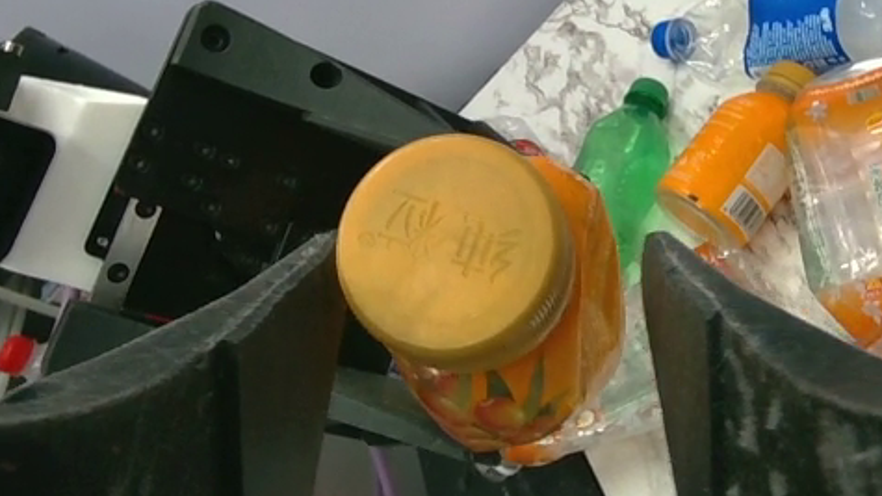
In image terms, which way, right or left, should the gripper shift to go from the blue-labelled bottle @ <823, 23> over to the blue cap @ <674, 36>?
left
Suppose each object is pasted where the other one was. Is the blue cap @ <674, 36> now to the right or left of the blue-labelled bottle @ <823, 23>?
right
Which way, right or left, should a helper shove the orange bottle @ <728, 177>, as seen by the camera, so the gap between it and the gripper grows?
right
If y increases upward from the bottom of the image, is the y of the blue cap @ <674, 36> minus the y of the orange bottle @ <728, 177> positive or negative?
positive
If a right-to-left scan line sweeps across the photo, does it pass the gripper before or after the orange bottle @ <728, 177>?
after
